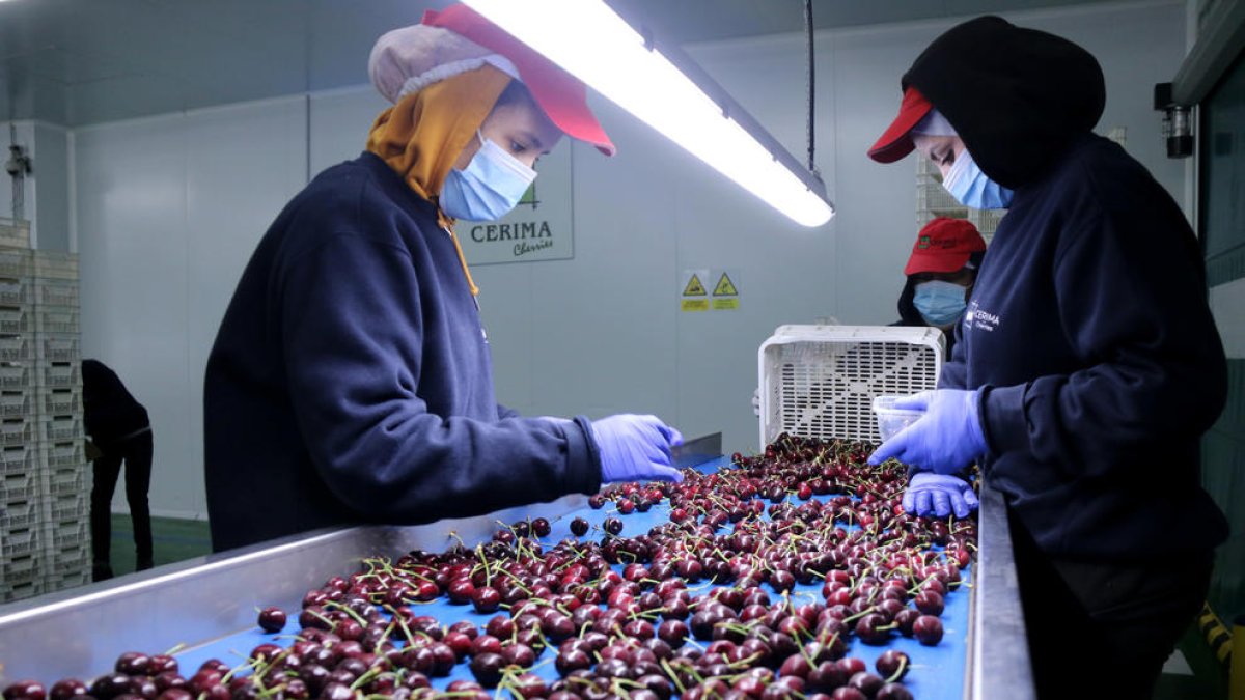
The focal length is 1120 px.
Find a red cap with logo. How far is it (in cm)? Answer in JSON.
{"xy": [944, 247], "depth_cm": 229.9}
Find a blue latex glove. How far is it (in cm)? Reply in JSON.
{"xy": [938, 432], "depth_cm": 141.0}
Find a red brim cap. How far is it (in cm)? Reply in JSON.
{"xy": [902, 129], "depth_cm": 154.1}
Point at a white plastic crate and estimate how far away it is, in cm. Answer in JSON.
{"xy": [841, 378], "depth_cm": 220.5}
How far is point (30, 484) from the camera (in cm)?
309.3
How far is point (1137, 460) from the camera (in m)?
1.260
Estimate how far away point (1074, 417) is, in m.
1.262
